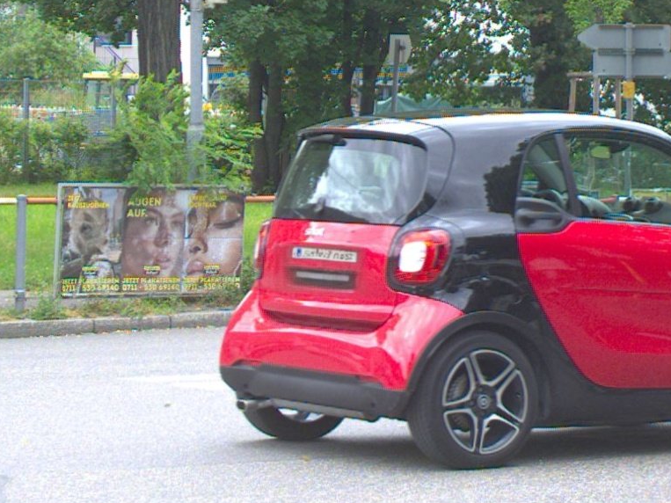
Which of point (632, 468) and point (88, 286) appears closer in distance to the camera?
point (632, 468)

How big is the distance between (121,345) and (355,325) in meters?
9.80

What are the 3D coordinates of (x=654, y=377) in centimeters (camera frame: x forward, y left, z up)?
(1308, -138, -54)

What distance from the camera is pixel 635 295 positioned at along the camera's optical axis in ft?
42.6

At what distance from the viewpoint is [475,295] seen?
41.5 feet

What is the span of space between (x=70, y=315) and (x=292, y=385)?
1111 cm

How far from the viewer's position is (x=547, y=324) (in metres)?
12.8

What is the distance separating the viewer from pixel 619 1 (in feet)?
141

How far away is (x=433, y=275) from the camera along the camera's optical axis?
41.2ft

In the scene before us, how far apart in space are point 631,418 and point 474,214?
120 cm

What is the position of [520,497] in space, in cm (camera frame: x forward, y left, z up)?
(1196, -73, -96)

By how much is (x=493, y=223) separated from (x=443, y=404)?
0.78 meters

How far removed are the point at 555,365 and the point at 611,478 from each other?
1.73ft

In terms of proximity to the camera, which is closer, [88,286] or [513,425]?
[513,425]

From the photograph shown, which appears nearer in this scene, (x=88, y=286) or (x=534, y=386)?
(x=534, y=386)

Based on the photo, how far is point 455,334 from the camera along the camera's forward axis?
1262 cm

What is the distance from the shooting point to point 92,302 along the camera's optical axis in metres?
24.2

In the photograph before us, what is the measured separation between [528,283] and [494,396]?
49 centimetres

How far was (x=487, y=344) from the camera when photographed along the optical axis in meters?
12.7

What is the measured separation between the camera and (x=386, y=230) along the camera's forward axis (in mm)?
12467

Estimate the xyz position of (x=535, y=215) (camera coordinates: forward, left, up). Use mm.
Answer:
(12745, -844, 154)
